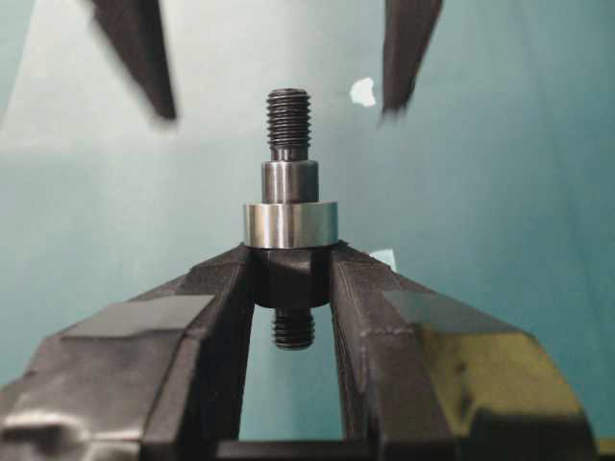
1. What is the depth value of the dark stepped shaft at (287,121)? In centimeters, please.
15.2 cm
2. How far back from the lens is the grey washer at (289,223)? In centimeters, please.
14.8 cm
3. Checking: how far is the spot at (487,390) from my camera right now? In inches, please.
2.6 in
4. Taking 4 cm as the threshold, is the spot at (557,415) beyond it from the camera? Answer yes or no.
yes
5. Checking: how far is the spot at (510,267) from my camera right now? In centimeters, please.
24.5 cm
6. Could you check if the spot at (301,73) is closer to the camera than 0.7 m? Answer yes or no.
yes
